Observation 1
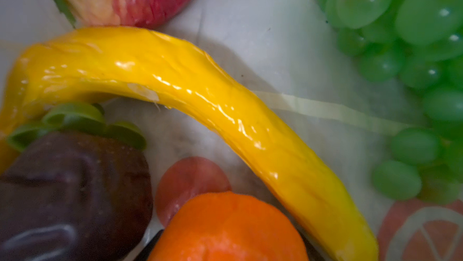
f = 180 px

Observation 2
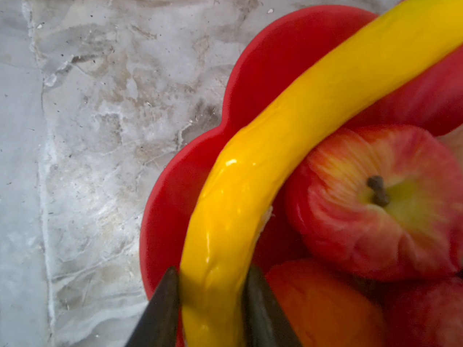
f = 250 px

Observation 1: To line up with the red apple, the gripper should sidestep left.
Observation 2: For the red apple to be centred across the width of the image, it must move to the left.
